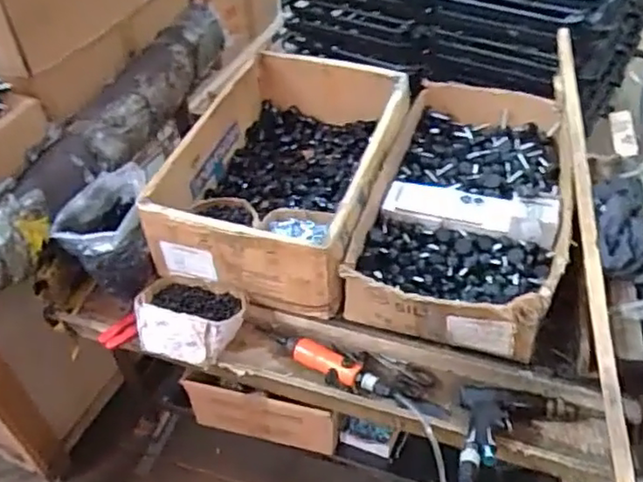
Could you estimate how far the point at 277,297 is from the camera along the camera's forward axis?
1.091 m

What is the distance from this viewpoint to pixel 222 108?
132.4 cm

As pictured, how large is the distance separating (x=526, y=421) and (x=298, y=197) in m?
0.590

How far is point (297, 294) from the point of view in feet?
3.499

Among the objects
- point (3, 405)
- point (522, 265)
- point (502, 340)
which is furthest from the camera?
point (3, 405)

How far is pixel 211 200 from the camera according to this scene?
3.964 feet

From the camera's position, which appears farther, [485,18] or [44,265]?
[485,18]

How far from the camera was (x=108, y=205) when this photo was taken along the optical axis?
1168 millimetres

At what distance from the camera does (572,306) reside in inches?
43.53

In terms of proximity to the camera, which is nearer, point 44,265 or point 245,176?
point 44,265

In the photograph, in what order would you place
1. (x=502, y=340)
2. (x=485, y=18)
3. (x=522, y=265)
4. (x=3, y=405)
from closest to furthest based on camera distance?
(x=502, y=340), (x=522, y=265), (x=3, y=405), (x=485, y=18)

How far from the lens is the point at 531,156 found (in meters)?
1.276

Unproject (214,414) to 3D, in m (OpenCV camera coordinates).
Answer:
(-0.243, 0.393, 1.444)

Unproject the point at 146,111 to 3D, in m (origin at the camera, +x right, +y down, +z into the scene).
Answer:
(-0.353, -0.261, 1.284)

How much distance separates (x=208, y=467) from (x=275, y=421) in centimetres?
36.1

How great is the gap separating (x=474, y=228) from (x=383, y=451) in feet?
1.988

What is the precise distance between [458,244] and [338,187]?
0.283 meters

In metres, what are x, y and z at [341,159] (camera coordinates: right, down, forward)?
(0.041, -0.172, 1.344)

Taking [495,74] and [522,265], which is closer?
[522,265]

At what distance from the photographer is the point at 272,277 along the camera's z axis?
1.057 metres

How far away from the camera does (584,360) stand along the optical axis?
0.995 meters

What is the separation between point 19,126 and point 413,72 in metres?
1.234

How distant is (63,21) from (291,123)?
0.498m
